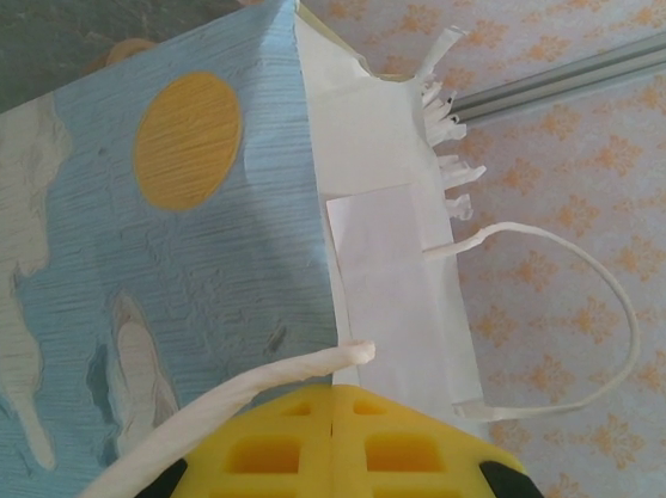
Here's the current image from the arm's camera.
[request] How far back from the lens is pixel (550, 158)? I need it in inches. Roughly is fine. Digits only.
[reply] 27
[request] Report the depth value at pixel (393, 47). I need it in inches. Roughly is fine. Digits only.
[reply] 25
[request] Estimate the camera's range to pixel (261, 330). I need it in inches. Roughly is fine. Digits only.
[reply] 4
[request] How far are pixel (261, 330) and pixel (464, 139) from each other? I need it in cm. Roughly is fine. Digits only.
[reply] 71
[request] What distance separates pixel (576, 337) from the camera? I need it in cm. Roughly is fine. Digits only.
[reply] 61
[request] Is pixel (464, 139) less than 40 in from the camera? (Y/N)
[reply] Y
